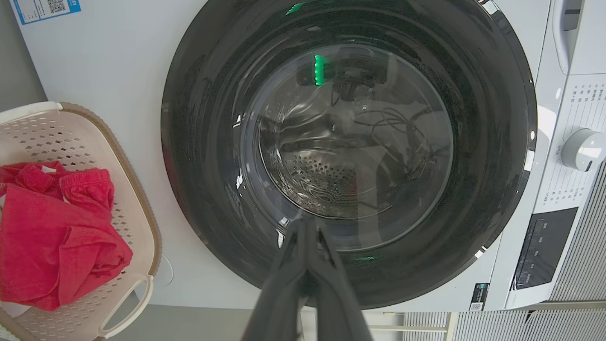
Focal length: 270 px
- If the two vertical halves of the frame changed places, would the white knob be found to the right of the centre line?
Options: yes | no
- no
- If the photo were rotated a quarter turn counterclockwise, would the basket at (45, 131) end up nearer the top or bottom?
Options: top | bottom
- bottom
